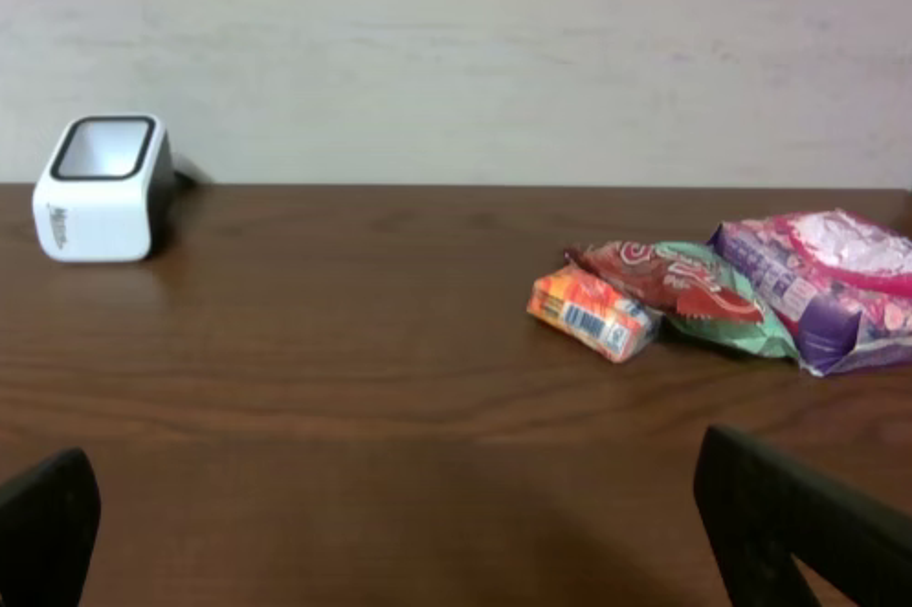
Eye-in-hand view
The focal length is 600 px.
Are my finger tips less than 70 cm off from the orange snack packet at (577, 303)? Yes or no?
Yes
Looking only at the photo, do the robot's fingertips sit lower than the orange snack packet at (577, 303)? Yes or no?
Yes
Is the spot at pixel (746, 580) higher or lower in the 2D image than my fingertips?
Lower
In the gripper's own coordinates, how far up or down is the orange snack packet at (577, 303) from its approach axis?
Down 10.7 cm
